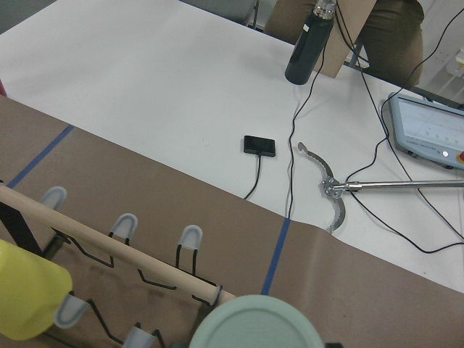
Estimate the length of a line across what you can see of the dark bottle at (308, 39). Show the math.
Actual span ≈ 6.9 cm
Edge pixels: (299, 35), (324, 46)
Span in the image = √((324 - 299)² + (46 - 35)²) = 27 px
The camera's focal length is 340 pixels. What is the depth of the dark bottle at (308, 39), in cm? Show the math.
Depth = focal length · actual span / span in the image = 340 · 6.9 / 27 = 86.9 cm
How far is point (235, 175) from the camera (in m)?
0.71
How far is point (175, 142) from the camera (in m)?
0.73
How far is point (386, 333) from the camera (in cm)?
47.4
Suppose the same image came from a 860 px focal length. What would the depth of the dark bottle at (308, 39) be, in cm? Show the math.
Depth = focal length · actual span / span in the image = 860 · 6.9 / 27 = 219.8 cm
